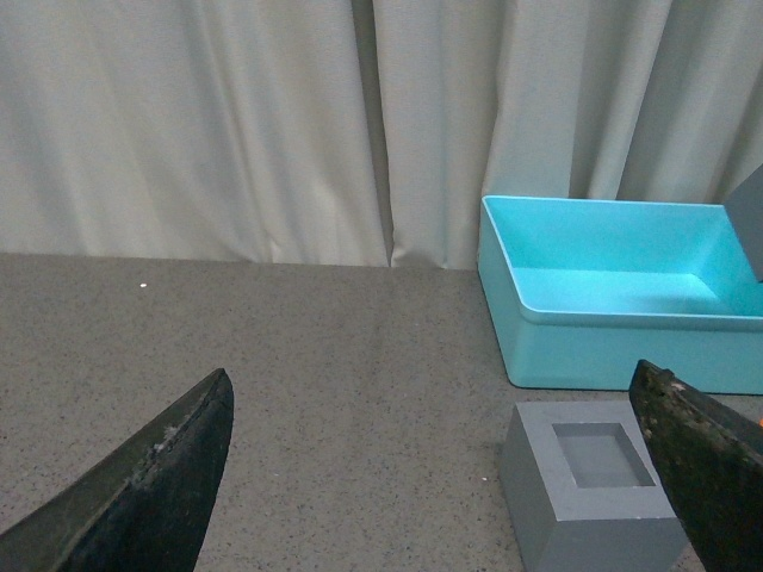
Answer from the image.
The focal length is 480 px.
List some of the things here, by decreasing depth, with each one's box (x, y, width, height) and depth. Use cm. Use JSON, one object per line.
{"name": "light blue plastic bin", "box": [478, 197, 285, 197], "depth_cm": 60.8}
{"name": "gray curtain", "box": [0, 0, 763, 268], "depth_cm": 56.5}
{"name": "gray box", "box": [500, 402, 188, 170], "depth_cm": 28.3}

